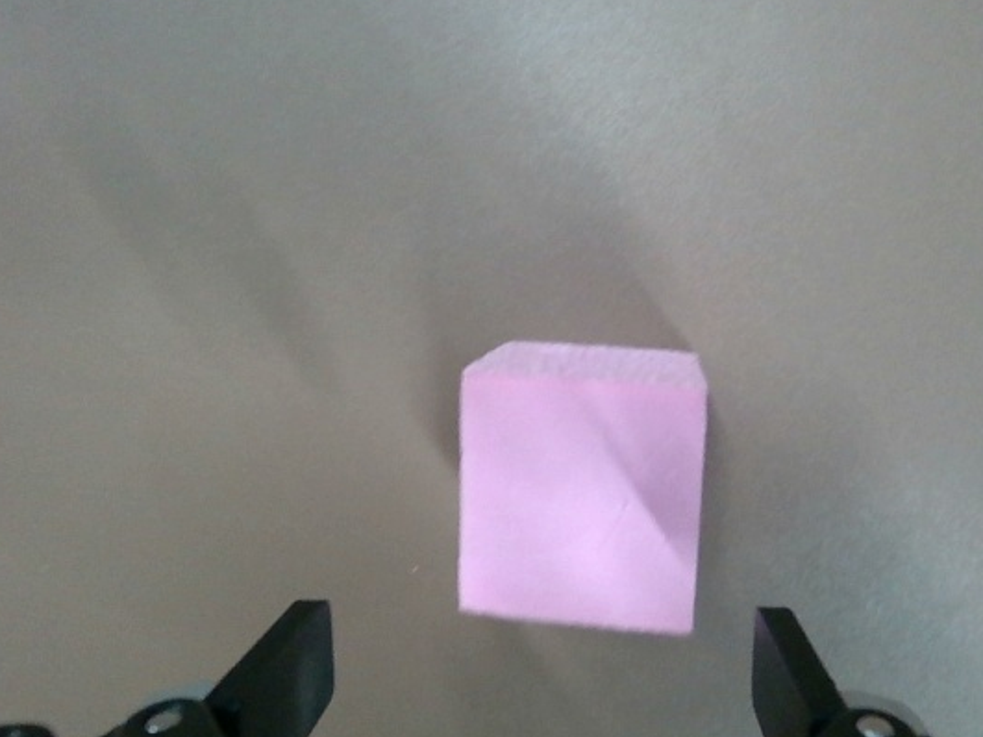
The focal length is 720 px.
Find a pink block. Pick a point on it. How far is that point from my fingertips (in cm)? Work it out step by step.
Where the fingertips would meet: pixel (543, 644), depth ≈ 16.4 cm
Pink block: pixel (580, 437), depth ≈ 17.4 cm
Forward = object depth - fingertip depth = 17.4 - 16.4 = 1.0 cm
Right of the fingertips ≈ 0.8 cm
Down from the fingertips ≈ -4.7 cm
Distance = √(forward² + right² + down²) = √(1.0² + 0.8² + (-4.7)²) = 4.9 cm
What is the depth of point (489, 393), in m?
0.17
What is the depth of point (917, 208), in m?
0.21
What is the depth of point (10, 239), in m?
0.24
